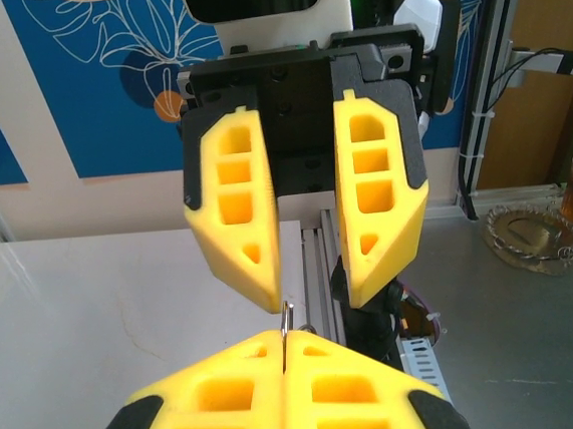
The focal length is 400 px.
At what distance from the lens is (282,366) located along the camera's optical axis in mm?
75

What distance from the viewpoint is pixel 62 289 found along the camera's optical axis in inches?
28.60

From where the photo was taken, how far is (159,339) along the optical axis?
618 millimetres

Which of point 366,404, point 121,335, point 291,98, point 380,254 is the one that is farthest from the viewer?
point 121,335

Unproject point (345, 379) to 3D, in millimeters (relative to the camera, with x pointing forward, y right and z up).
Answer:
(72, 11, -30)

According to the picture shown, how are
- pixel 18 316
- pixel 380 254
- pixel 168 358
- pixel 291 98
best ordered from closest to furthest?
pixel 380 254
pixel 291 98
pixel 168 358
pixel 18 316

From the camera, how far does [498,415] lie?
48.6 centimetres

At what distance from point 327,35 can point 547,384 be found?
0.558m

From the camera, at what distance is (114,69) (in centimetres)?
67.9

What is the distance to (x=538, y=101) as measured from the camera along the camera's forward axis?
92.1 cm

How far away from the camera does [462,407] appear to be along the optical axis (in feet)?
1.633

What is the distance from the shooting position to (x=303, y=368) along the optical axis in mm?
74

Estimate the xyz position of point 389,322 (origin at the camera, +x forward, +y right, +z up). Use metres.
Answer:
(0.560, 0.145, -0.151)

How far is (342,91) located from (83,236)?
2.981 feet

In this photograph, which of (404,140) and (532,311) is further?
(532,311)

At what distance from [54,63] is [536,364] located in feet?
2.901

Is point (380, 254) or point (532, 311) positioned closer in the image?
point (380, 254)

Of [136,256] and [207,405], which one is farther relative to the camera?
[136,256]

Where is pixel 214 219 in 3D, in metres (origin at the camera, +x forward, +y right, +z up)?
(0.121, -0.022, -0.001)

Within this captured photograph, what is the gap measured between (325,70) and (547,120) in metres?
1.033

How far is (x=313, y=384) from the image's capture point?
0.071 meters

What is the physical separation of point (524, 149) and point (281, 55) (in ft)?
3.403

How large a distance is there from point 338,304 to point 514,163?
26.14 inches
